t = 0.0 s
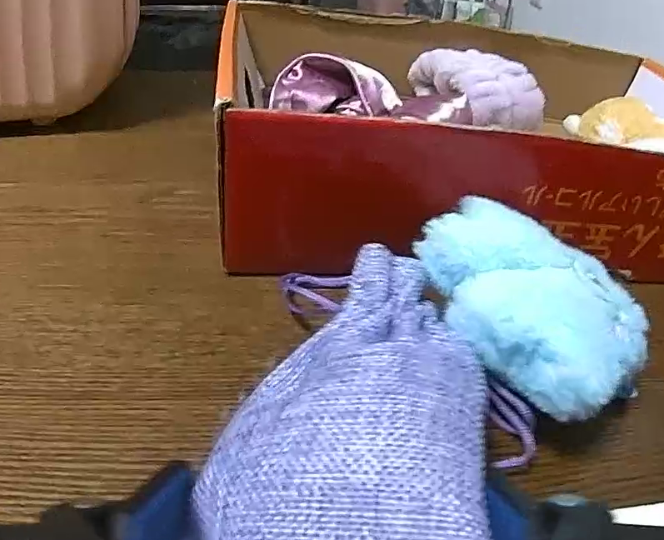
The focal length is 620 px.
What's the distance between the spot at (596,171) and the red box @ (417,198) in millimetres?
~77 mm
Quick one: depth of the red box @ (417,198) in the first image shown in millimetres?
Looks like 240 mm.
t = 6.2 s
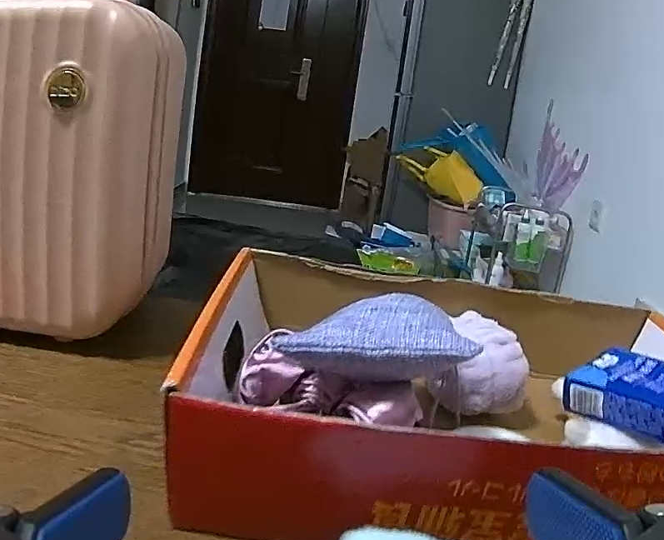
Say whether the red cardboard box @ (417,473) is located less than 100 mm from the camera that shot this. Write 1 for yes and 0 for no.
0
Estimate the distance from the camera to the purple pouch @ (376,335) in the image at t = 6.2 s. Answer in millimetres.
281 mm.
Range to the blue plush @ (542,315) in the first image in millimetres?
About 174 mm from the camera.
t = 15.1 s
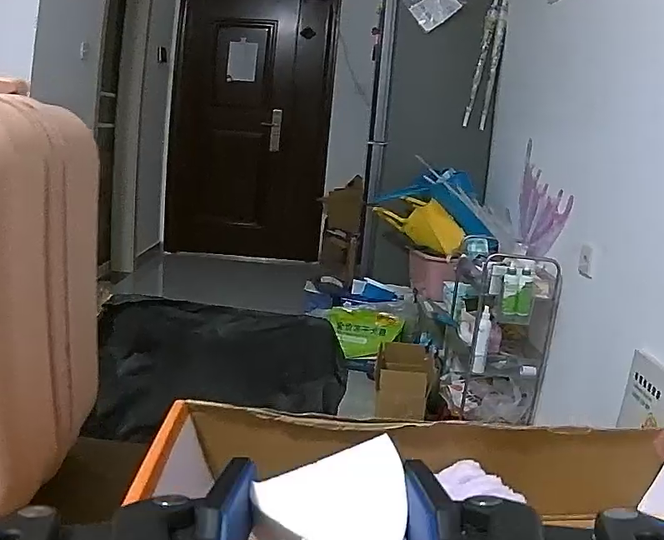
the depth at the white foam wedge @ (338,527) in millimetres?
Approximately 123 mm.
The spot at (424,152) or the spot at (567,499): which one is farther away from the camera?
The more distant is the spot at (424,152).
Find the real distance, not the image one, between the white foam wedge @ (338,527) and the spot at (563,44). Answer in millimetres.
Approximately 2182 mm.
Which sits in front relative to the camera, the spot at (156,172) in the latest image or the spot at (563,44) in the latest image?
That would be the spot at (563,44) in the latest image.
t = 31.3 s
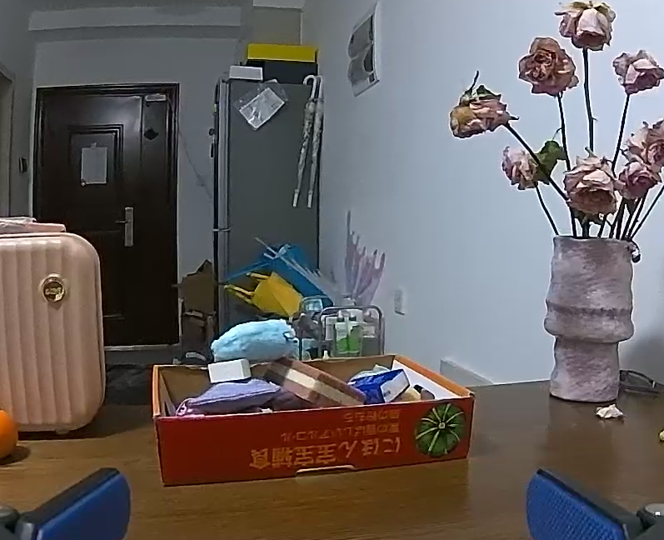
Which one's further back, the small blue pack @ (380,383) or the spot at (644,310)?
The spot at (644,310).
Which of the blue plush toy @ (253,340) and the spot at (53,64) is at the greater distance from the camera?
I think the spot at (53,64).
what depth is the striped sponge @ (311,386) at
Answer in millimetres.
Roughly 613 mm.
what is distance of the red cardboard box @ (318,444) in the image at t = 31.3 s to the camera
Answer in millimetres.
That's 599 mm.
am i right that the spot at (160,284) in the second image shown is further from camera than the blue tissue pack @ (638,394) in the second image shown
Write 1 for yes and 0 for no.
1
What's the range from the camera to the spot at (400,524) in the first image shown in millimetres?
107 mm, roughly.
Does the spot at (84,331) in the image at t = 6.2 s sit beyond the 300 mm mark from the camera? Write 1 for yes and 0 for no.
1
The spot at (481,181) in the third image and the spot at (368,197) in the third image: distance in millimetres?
Somewhere around 548 mm.
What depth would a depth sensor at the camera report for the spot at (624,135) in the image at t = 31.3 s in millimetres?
Looks like 1052 mm.
